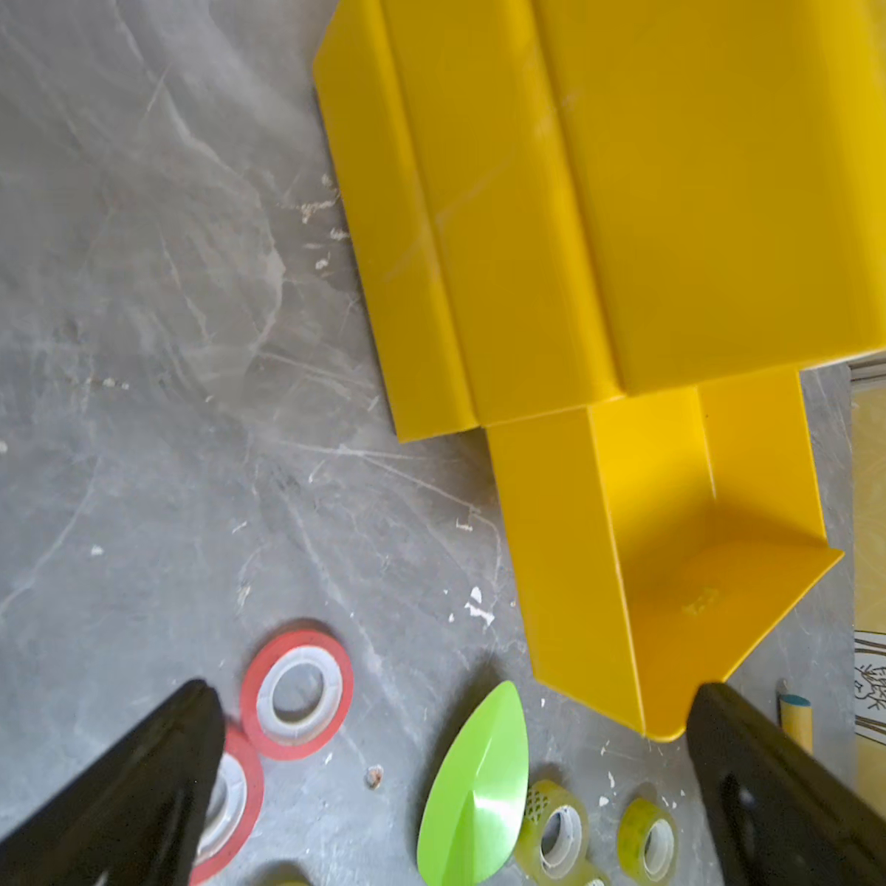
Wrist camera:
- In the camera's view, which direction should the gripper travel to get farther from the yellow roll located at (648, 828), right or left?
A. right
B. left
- B. left
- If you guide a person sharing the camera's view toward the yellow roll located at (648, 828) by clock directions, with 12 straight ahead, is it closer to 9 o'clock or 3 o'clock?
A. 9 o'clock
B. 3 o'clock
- B. 3 o'clock
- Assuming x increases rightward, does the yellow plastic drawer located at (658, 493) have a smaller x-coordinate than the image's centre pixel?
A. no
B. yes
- A. no
